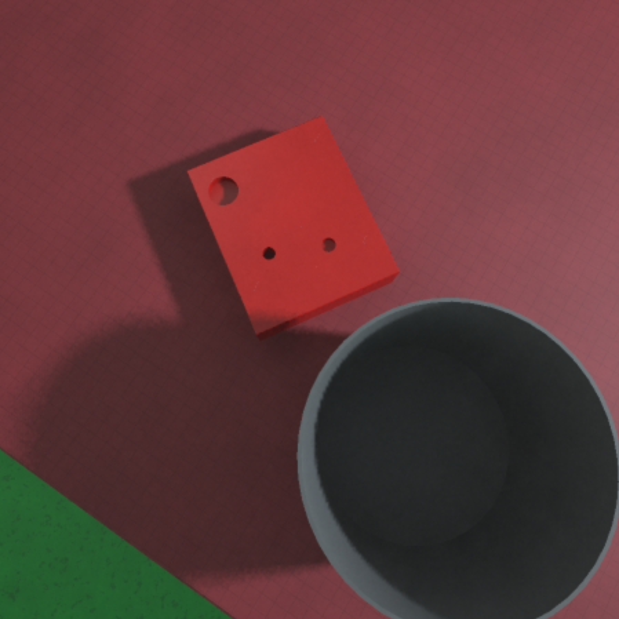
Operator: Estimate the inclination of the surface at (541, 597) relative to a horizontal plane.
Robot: 89°
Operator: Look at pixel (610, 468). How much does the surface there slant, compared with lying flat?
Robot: 89°
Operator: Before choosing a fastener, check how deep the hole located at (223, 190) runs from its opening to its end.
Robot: 7 millimetres
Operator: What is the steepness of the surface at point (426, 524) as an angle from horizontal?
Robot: 0°
